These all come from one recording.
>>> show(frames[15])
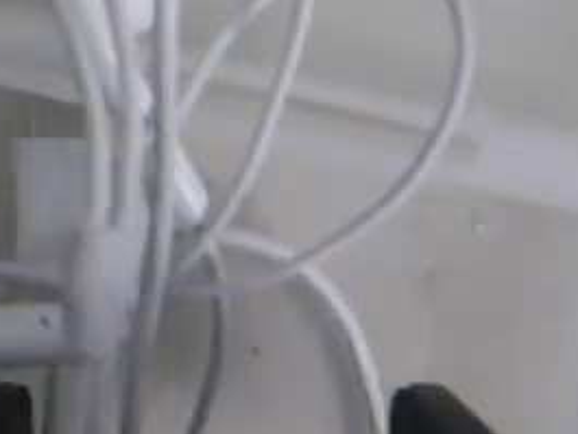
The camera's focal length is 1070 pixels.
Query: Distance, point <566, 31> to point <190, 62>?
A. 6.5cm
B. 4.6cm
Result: B.
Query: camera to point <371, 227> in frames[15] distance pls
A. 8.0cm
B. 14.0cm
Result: B.
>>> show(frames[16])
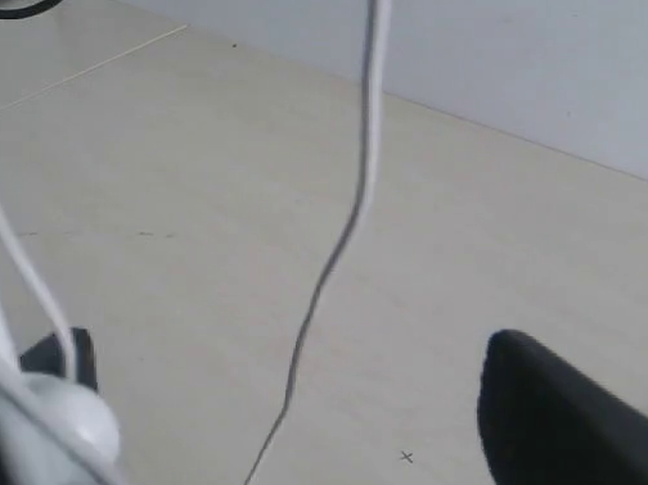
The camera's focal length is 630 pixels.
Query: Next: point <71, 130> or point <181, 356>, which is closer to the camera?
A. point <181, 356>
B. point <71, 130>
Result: A.
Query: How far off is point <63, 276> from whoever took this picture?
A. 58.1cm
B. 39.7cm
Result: A.
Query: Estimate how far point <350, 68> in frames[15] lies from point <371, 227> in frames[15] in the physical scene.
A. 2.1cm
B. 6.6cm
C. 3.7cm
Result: A.
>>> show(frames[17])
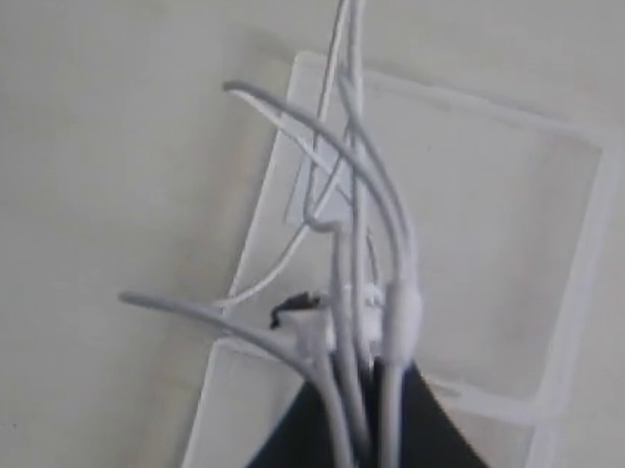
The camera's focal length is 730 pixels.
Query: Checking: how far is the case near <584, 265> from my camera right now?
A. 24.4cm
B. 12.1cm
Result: A.
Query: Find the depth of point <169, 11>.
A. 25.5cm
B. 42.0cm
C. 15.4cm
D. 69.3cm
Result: A.
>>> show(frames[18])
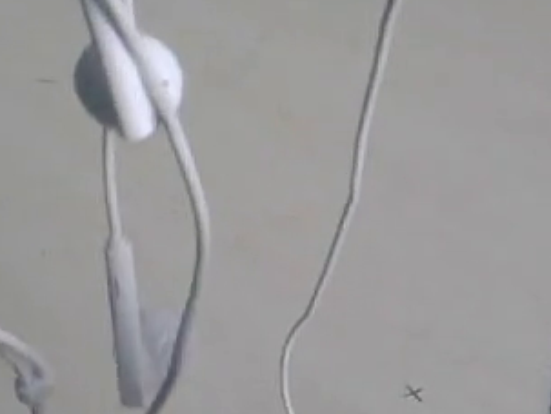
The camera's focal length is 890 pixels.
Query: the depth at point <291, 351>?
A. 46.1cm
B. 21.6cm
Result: A.
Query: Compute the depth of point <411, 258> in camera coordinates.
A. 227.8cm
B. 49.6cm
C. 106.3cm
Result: B.
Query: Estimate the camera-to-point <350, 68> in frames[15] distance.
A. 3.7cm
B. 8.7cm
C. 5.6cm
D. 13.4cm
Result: D.
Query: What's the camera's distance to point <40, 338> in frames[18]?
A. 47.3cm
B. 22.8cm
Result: A.
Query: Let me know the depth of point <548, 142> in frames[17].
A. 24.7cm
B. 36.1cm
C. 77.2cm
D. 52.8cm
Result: A.
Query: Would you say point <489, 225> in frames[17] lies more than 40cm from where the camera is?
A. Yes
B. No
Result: B.
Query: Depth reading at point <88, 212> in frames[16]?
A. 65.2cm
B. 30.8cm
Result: A.
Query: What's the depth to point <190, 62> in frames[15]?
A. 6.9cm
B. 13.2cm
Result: B.
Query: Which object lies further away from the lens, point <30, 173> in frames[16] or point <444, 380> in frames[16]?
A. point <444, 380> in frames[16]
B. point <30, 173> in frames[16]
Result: B.
